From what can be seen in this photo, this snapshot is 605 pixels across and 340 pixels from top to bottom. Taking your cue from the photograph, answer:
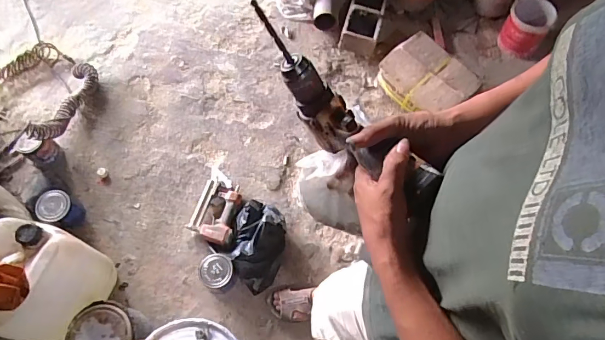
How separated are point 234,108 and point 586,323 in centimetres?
164.3

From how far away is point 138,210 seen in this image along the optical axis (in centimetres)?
155.9

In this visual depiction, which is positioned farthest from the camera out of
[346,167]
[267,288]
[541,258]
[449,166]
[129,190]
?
[129,190]

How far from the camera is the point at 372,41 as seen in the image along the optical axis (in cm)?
179.5

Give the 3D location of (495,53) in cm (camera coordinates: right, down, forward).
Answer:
(90.0, -54.2, 190.3)

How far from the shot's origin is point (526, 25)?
1.76 meters

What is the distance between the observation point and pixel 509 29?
1.81 metres

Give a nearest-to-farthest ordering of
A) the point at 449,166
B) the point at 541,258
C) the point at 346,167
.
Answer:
the point at 541,258, the point at 449,166, the point at 346,167

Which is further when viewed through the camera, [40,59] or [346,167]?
[40,59]

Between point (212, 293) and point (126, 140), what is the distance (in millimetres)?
729

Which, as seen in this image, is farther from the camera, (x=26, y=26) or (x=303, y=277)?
(x=26, y=26)

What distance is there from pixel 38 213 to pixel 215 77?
867 millimetres

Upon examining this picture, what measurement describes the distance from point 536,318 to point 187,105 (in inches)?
66.17

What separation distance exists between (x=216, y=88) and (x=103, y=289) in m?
0.94

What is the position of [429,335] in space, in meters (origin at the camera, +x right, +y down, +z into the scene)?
(0.118, 0.154, 0.379)

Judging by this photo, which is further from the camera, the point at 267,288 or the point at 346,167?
the point at 267,288

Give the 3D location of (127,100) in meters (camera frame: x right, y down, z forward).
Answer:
(-0.752, -0.300, 1.754)

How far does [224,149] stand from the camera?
5.517 ft

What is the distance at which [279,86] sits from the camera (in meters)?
1.75

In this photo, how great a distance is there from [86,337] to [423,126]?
1.16m

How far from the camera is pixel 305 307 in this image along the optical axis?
136.0 cm

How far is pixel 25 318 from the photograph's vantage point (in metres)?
1.03

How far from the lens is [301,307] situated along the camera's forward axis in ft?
4.46
